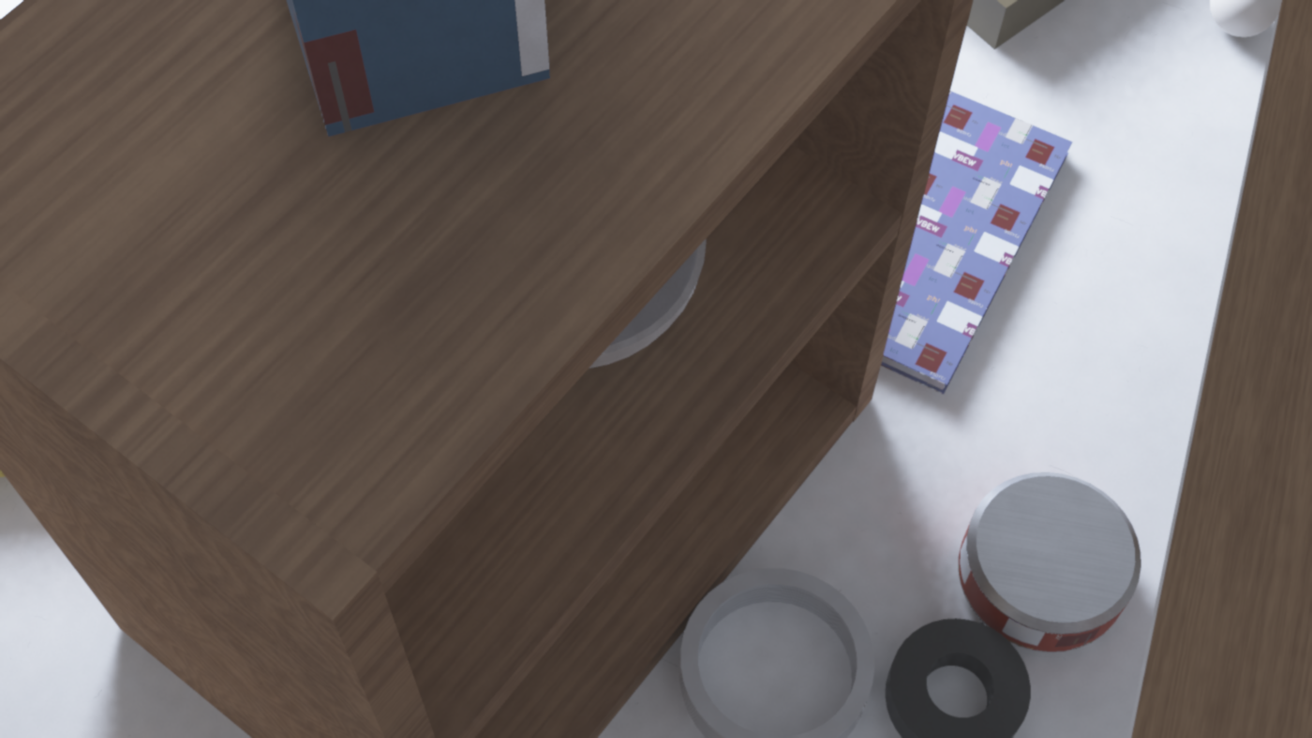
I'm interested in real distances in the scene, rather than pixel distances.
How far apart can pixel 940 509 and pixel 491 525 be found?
30.5 cm

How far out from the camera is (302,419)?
1.633 feet

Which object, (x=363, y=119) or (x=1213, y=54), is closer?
(x=363, y=119)

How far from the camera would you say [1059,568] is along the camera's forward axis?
84.6 centimetres

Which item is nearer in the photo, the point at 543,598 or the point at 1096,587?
the point at 543,598

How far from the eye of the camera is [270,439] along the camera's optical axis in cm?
49.4

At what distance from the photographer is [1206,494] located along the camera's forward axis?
173.7cm

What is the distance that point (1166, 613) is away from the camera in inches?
66.02

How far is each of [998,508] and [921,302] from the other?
0.444 ft

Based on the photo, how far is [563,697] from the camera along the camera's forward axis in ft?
2.728

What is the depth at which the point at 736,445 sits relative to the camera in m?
0.896

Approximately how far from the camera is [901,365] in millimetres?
932

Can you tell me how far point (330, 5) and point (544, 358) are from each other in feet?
0.383

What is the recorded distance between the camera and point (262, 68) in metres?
0.557

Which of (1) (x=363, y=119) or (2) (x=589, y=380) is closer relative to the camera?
(1) (x=363, y=119)

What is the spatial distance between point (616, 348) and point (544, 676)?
9.12 inches

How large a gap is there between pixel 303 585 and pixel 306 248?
108mm

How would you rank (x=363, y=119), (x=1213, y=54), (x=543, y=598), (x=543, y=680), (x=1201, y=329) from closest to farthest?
(x=363, y=119) → (x=543, y=598) → (x=543, y=680) → (x=1201, y=329) → (x=1213, y=54)

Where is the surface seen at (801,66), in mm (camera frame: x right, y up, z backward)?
(47, 96, -559)

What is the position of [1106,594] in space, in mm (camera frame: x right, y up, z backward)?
(216, -108, -840)

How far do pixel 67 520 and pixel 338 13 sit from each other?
0.922 feet

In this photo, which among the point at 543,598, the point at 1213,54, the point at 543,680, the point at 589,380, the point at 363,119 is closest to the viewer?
the point at 363,119

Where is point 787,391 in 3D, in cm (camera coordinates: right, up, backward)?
(6.8, -1.2, -91.1)
